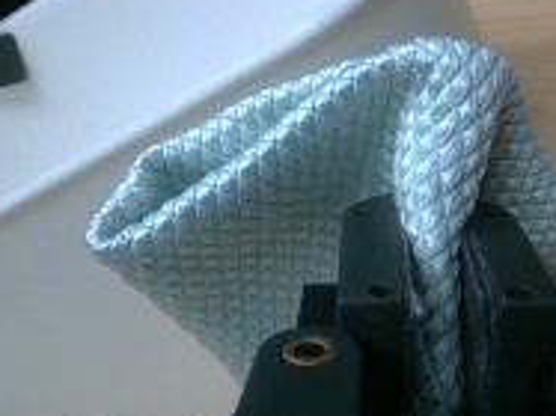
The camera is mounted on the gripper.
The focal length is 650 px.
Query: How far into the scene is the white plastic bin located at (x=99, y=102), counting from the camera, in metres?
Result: 0.325 m.
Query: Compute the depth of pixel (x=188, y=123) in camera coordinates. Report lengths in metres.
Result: 0.143 m.
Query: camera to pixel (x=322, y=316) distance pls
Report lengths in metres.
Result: 0.087 m.
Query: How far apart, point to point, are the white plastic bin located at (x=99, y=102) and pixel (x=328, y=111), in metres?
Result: 0.247 m.
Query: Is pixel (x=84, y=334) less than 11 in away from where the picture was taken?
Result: Yes.
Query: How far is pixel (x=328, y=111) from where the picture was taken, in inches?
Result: 3.9 in.
